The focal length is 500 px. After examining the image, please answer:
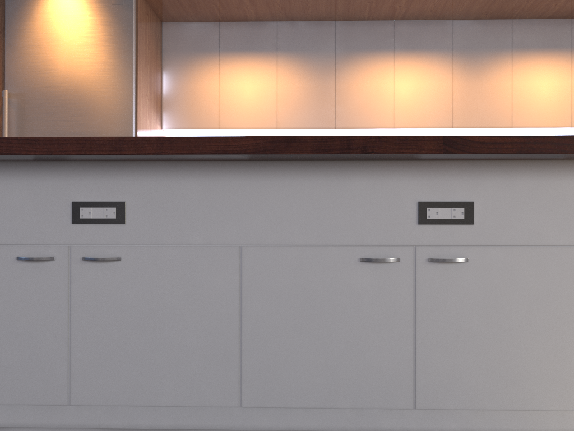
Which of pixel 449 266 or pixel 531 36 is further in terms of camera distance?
pixel 531 36

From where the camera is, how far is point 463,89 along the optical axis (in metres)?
4.11

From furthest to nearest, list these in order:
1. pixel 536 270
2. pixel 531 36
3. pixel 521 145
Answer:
pixel 531 36 → pixel 536 270 → pixel 521 145

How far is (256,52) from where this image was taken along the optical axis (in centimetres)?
415

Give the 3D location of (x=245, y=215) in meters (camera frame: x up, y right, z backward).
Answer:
(0.03, -0.19, -1.48)

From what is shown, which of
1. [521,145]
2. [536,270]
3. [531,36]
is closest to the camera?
[521,145]

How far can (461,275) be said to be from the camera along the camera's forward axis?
4.80ft

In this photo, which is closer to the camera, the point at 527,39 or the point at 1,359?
the point at 1,359

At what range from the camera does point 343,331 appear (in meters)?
1.47

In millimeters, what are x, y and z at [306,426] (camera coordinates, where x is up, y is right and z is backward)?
(-595, -5, -1476)

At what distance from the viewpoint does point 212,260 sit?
1.48 meters

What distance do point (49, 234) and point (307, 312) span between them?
0.81 metres

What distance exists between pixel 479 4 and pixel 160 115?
8.83 ft

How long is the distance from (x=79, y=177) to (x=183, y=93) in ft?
9.40

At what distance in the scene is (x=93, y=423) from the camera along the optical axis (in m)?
1.49

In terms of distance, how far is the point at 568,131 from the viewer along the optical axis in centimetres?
432

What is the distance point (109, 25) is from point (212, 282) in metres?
2.88

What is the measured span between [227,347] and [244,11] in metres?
3.25

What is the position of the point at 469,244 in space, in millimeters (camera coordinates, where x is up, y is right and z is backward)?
(-55, 475, -1463)

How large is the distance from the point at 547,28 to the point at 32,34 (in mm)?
4000

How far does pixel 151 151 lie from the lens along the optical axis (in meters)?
1.37

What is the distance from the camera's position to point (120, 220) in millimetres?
1487

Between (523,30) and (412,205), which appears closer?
(412,205)
